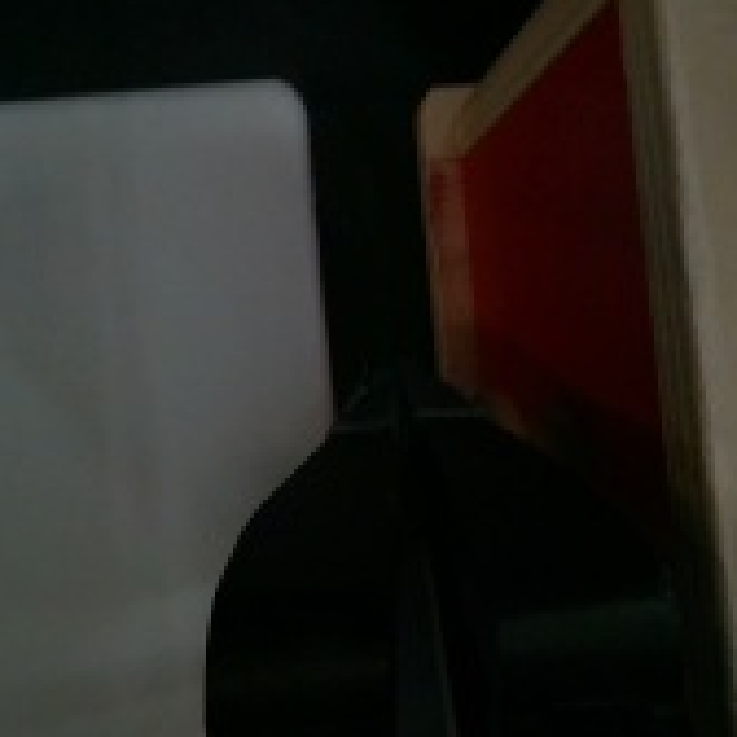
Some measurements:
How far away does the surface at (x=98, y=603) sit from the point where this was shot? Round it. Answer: 0.17m
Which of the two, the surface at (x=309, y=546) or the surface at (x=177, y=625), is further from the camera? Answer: the surface at (x=177, y=625)
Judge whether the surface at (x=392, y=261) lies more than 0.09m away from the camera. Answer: yep
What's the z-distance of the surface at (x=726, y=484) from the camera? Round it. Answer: 0.08m
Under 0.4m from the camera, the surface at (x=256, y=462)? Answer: yep
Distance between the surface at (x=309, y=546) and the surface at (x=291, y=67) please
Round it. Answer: 0.13m
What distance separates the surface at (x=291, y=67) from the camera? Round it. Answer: 0.19m
